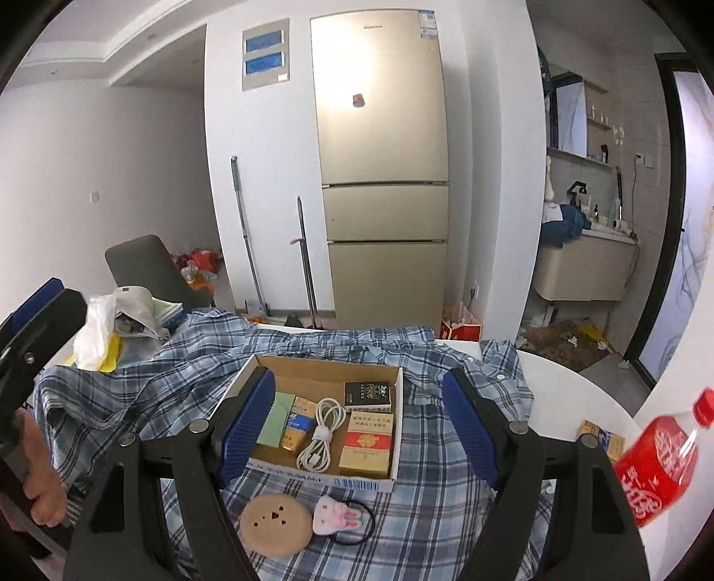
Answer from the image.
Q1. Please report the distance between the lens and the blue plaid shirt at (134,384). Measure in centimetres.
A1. 34.9 cm

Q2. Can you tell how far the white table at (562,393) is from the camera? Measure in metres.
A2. 0.345 m

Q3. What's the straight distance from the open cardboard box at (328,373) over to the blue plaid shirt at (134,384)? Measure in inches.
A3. 14.1 in

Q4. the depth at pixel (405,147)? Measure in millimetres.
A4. 952 mm

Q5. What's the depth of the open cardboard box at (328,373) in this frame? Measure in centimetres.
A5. 41.8 cm

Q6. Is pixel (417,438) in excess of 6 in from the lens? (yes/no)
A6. Yes

